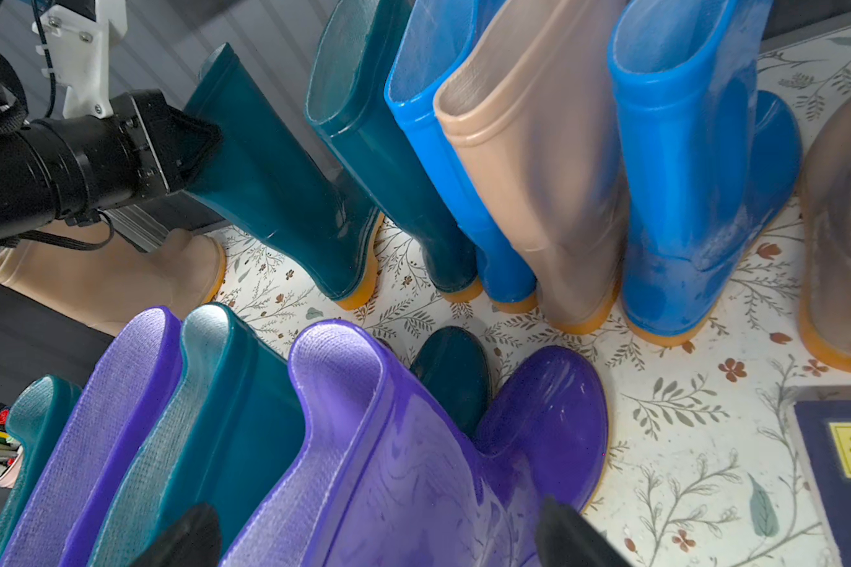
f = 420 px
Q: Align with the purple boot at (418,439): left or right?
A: right
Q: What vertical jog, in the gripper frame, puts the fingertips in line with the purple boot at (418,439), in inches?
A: 1.3 down
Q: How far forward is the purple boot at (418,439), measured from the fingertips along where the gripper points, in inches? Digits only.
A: 2.3
